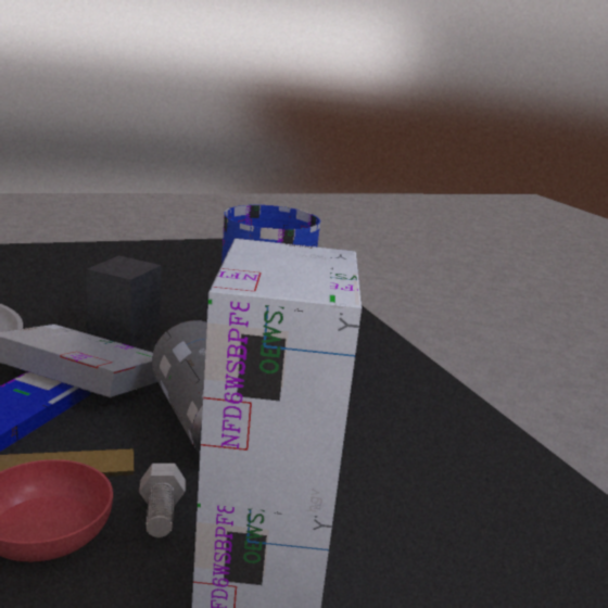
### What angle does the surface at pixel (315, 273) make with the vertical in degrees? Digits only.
90

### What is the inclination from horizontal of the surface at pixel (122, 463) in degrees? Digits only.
0

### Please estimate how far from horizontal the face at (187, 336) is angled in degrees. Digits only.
20

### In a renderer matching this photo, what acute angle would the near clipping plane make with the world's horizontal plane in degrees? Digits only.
69

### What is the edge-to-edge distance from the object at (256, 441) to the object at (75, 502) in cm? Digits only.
6.2

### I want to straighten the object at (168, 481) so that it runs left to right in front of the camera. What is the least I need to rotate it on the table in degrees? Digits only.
82

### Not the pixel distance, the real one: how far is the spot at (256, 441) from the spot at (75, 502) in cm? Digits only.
19.0

